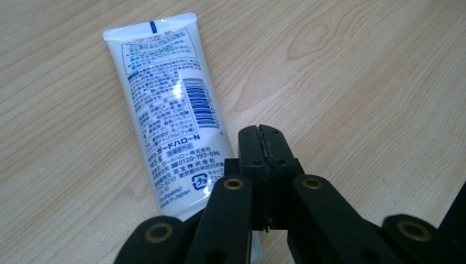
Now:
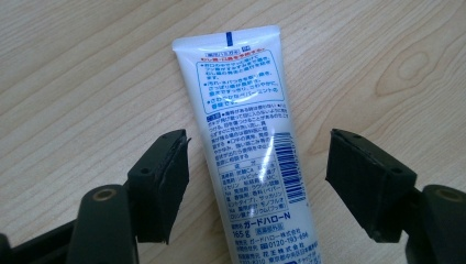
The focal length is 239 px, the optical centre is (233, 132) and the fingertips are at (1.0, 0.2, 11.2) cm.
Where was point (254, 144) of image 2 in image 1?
[166, 88]
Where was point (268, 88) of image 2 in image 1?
[182, 50]
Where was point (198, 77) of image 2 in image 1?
[122, 52]
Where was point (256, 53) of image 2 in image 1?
[175, 32]
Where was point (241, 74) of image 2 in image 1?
[160, 46]
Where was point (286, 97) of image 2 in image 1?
[203, 61]
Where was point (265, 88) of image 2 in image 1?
[178, 50]
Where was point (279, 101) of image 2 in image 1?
[192, 58]
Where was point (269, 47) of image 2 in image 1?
[186, 27]
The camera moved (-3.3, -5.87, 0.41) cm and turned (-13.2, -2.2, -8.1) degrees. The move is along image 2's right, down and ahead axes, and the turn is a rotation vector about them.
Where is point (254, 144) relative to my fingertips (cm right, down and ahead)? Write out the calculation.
Match in image 1: (166, 88)
Lens distortion: small
Corrected for the turn = (166, 88) rotated by (13.2, 2.2, 8.1) degrees = (182, 19)
Disparity in y = 19 - 144 = -125 px
Pixels from centre = 19 - 132 = -113 px
Depth = (focal length × move down - pixels from centre × move ahead) / disparity = (239 × (-5.87) - (-113) × 0.41) / (-125) = (-1402.93 - (-46.33)) / (-125) = -1356.6 / (-125) = 10.9 cm
Right of the camera = (x - centre x) × depth / focal length = (254 - 233) × 10.9 / 239 = 1.0 cm
Down from the camera = (y - centre y) × depth / focal length = (144 - 132) × 10.9 / 239 = 0.5 cm
From the fingertips = (right, down, depth) - fingertips = (1.0, 0.5, 10.9) - (1.0, 0.2, 11.2) = (0.0, 0.3, -0.3) cm
Would the fingertips close on that exact spot? yes
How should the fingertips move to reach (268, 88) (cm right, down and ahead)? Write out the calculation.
Match in image 1: (182, 50)
Lens distortion: small
Corrected for the turn = (182, 50) rotated by (13.2, 2.2, 8.1) degrees = (204, -24)
Disparity in y = -24 - 88 = -112 px
Pixels from centre = -24 - 132 = -156 px
Depth = (focal length × move down - pixels from centre × move ahead) / disparity = (239 × (-5.87) - (-156) × 0.41) / (-112) = (-1402.93 - (-63.96)) / (-112) = -1338.97 / (-112) = 12.0 cm
Right of the camera = (x - centre x) × depth / focal length = (268 - 233) × 12.0 / 239 = 1.8 cm
Down from the camera = (y - centre y) × depth / focal length = (88 - 132) × 12.0 / 239 = -2.2 cm
From the fingertips = (right, down, depth) - fingertips = (1.8, -2.2, 12.0) - (1.0, 0.2, 11.2) = (0.8, -2.4, 0.8) cm
Would the fingertips close on that exact spot? no
